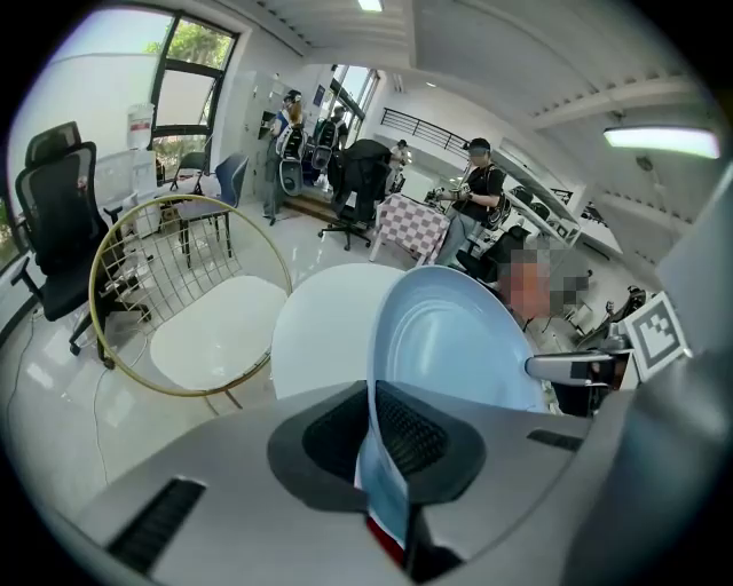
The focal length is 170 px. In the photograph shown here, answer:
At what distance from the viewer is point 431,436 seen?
0.070 meters

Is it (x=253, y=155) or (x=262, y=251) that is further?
(x=253, y=155)

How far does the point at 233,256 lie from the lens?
1.186 metres

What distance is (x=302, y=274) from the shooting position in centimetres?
134.5

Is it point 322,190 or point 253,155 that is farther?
point 322,190

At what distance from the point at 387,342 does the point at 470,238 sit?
7.618ft

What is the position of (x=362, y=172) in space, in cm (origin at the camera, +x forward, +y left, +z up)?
(133.3, 4.8, 108.8)

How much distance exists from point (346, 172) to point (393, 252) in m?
1.161

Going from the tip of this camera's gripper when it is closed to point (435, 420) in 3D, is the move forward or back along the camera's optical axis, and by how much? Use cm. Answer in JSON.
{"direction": "back", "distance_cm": 3.9}

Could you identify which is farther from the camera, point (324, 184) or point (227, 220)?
point (324, 184)

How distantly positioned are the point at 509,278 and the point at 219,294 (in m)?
2.862

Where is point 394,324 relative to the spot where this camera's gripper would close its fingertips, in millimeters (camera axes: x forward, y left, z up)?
(36, -15, 28)

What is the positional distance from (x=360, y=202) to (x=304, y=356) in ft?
5.614

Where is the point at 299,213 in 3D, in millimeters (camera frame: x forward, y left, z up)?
(2252, 984, 1180)

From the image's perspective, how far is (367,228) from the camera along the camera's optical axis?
2265 millimetres

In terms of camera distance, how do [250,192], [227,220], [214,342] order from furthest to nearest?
[250,192], [227,220], [214,342]

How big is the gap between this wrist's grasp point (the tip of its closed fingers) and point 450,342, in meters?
0.090

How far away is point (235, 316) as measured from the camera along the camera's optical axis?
406 mm

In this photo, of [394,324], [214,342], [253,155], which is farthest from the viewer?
[253,155]

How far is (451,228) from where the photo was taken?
1.536 metres

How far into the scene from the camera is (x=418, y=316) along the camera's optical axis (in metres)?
0.158

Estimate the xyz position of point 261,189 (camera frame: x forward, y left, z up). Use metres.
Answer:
(2.063, 1.557, 1.557)

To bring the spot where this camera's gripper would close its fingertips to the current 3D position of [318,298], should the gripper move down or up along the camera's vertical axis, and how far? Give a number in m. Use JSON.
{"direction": "up", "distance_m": 0.048}

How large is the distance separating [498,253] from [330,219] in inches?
87.63

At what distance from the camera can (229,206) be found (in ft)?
1.344

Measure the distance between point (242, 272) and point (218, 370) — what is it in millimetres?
1068

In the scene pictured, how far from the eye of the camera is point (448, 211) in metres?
1.568
